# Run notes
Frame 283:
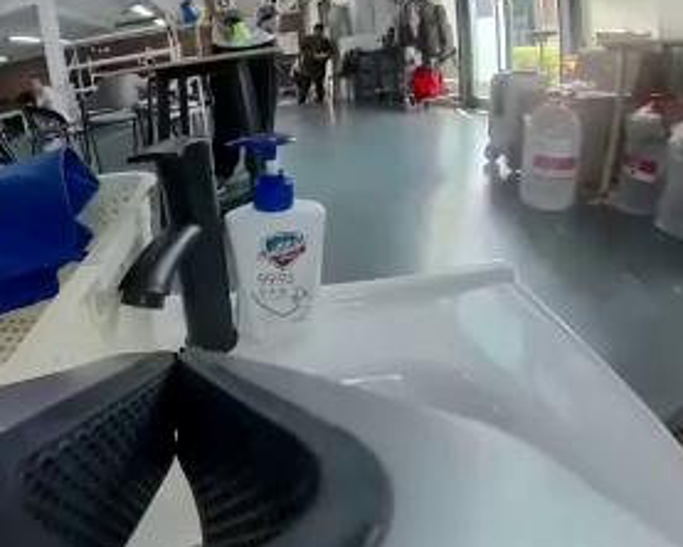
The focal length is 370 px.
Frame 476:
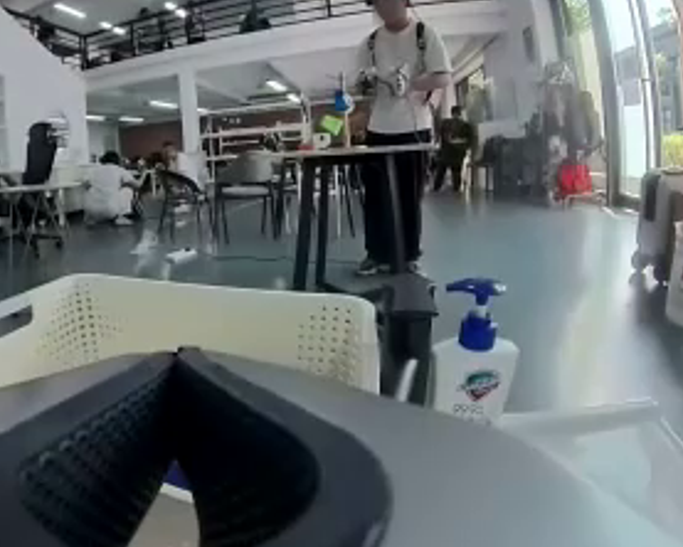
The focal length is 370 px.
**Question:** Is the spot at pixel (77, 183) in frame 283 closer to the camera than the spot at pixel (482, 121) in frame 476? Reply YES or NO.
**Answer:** YES

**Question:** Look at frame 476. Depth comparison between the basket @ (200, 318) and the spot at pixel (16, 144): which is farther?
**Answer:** The spot at pixel (16, 144)

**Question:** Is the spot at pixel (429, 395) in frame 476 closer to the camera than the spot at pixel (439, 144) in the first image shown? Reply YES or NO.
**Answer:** YES

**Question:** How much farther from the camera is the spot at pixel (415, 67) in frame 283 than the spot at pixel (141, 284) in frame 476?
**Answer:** 3.77 metres

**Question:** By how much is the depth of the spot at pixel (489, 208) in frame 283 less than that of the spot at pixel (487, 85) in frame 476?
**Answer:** 4.00 metres

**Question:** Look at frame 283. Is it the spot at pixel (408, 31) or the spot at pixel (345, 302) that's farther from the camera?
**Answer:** The spot at pixel (408, 31)

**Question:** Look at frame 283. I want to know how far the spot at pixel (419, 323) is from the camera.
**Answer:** Approx. 0.35 metres

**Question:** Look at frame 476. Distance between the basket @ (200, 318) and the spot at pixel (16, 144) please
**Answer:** Approx. 4.30 metres

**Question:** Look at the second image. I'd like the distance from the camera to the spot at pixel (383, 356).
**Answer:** Approx. 0.33 metres

